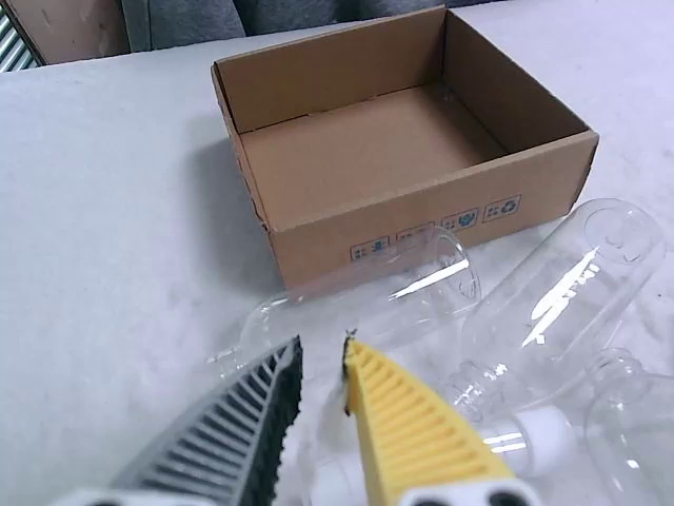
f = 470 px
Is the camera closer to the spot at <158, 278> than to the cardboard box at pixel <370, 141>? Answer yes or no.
yes
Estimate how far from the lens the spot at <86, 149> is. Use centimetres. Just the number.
33.2
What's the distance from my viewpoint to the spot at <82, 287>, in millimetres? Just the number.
249
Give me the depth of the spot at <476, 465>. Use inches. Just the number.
3.4
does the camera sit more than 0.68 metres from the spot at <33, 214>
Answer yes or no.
no
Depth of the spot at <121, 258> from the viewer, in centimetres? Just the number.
25.7
